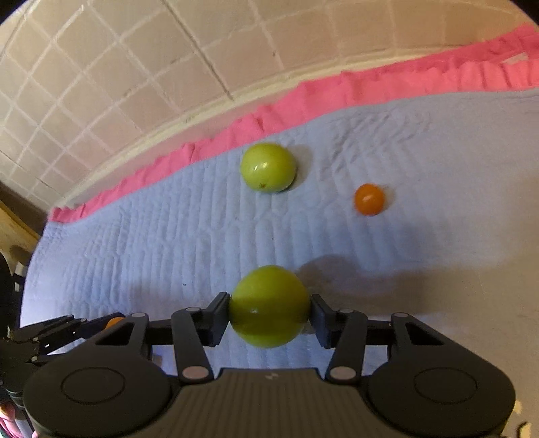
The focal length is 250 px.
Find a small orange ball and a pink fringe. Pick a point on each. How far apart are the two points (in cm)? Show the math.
Small orange ball: pixel (369, 199), depth: about 17.3 cm
Pink fringe: pixel (303, 100), depth: about 25.2 cm
Gap across the image: about 13.0 cm
Depth gap = 25.2 - 17.3 = 7.9 cm
Distance = sqrt(gap across the image^2 + depth gap^2) = sqrt(13.0^2 + 7.9^2) = 15.2 cm
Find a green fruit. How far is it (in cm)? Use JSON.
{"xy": [269, 306], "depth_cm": 12.2}
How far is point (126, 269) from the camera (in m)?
0.260
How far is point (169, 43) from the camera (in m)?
0.205
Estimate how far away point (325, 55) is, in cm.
23.4
